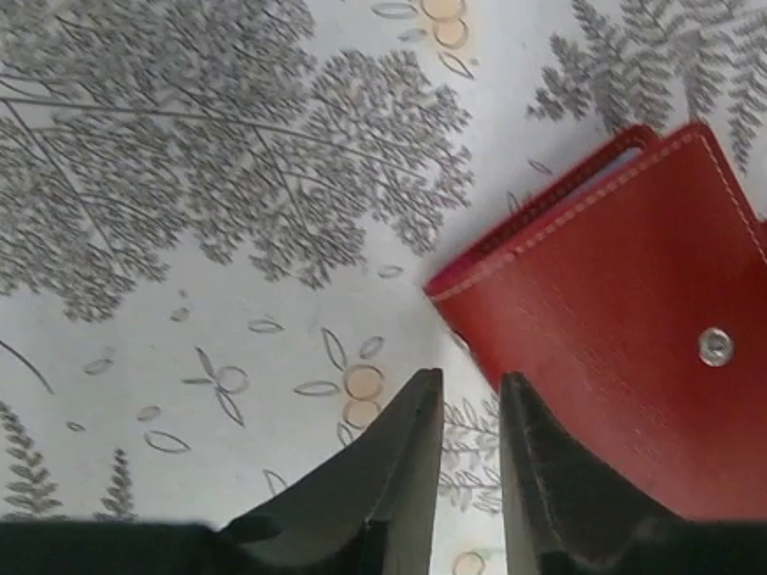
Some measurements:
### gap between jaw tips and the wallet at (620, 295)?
The fingertips are 52 mm from the wallet at (620, 295).

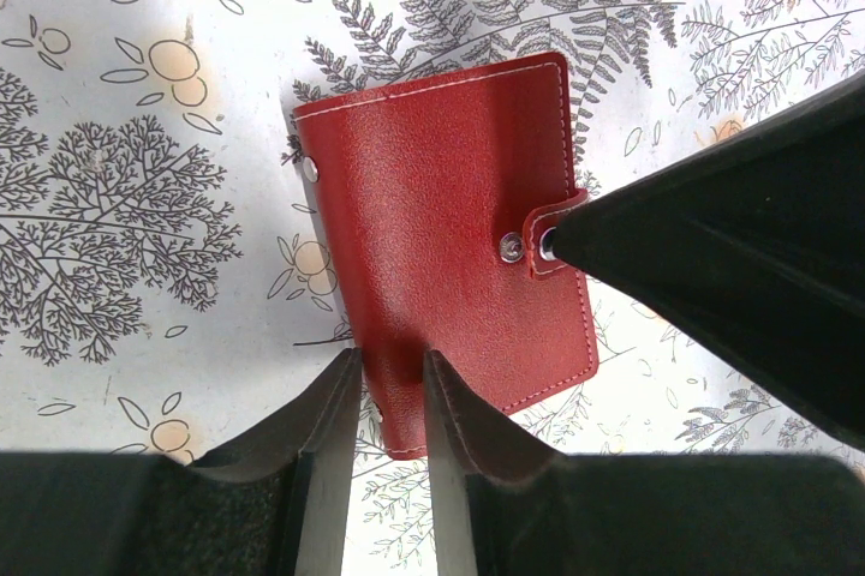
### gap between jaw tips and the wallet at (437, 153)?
The fingertips are 59 mm from the wallet at (437, 153).

